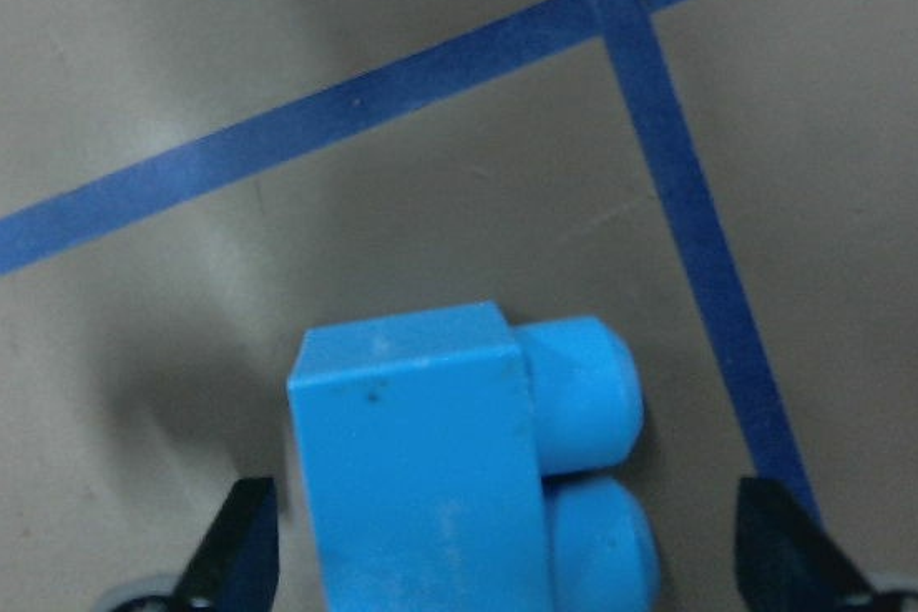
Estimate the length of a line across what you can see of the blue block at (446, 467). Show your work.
True size ≈ 5.4 cm
Edges: (306, 481), (626, 451)
Size in the image = √((626 − 306)² + (481 − 451)²) = 321 px
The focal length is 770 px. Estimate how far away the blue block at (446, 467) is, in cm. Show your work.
Distance = focal length × true size ÷ size in the image = 770 × 5.4 ÷ 321 = 13.0 cm
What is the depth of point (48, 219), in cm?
14.5
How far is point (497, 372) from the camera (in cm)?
12.2
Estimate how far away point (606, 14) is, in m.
0.147
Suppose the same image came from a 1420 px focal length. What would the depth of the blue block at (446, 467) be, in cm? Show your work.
Distance = focal length × true size ÷ size in the image = 1420 × 5.4 ÷ 321 = 23.9 cm
